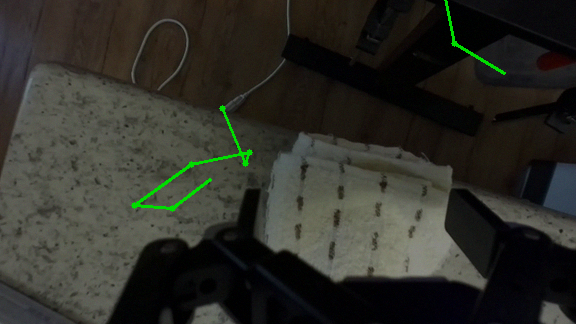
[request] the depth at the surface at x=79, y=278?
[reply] It's roughly 23.0 centimeters from the lens.
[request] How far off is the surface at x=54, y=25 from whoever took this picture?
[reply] Approximately 109.1 centimeters.
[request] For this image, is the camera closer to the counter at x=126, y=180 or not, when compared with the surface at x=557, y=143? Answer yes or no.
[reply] Yes.
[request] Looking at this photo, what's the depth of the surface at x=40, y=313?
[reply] The depth is 22.2 centimeters.
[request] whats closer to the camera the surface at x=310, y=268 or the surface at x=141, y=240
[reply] It looks like the surface at x=310, y=268 is nearer.
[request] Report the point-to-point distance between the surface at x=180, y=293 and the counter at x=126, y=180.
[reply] Approximately 15.2 centimeters.
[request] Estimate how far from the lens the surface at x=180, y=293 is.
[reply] Somewhere near 9.9 centimeters.
